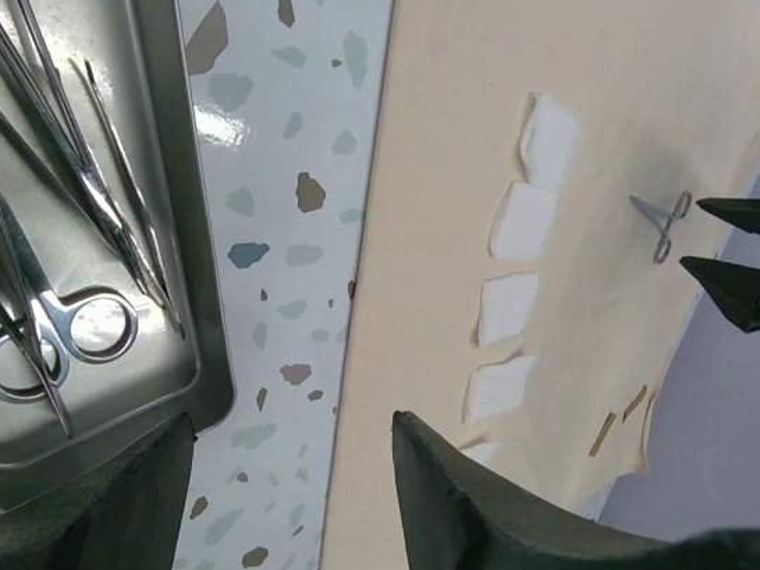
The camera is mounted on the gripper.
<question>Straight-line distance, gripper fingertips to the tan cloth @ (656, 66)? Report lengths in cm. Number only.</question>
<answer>41.4</answer>
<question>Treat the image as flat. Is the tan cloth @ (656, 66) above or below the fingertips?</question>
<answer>above</answer>
